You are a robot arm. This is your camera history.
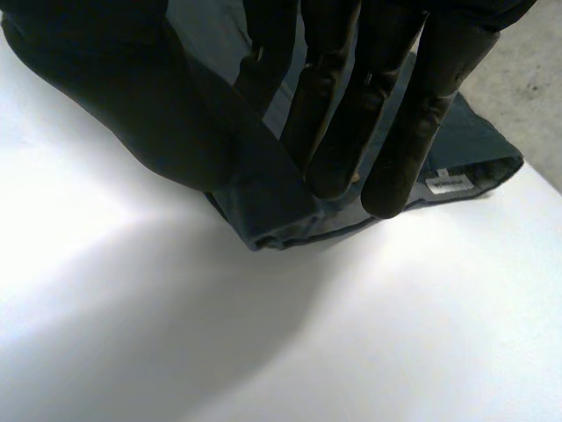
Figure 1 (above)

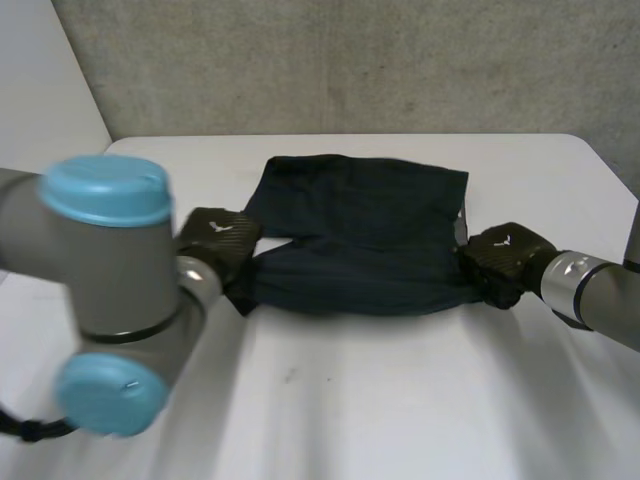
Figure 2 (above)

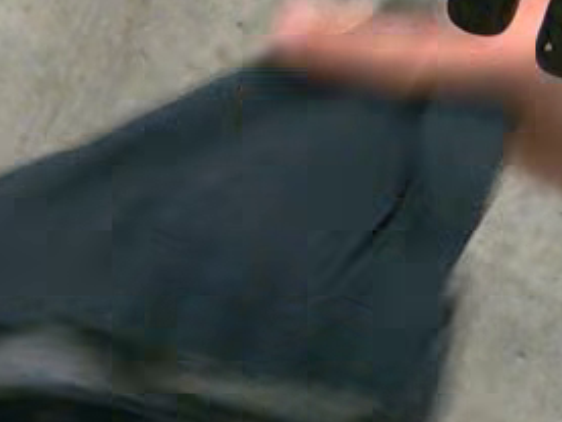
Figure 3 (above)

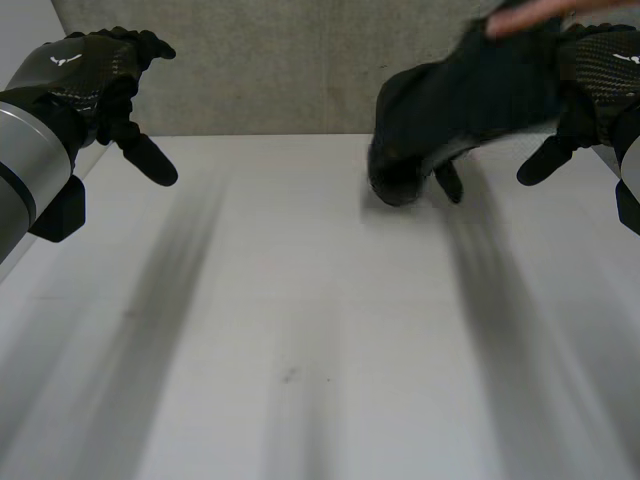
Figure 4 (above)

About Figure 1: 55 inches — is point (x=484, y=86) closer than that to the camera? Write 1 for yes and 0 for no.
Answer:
1
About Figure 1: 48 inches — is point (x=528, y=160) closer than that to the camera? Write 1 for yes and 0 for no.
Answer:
1
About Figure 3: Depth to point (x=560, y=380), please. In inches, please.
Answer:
27.1 inches
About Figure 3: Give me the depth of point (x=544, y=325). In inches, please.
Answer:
27.0 inches
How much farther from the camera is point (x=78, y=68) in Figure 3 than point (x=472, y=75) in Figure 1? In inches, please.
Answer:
5.9 inches
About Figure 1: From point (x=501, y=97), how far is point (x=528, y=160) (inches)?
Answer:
4.3 inches
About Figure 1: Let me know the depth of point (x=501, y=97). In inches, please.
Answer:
21.5 inches
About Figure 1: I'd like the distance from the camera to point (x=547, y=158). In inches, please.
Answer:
20.6 inches
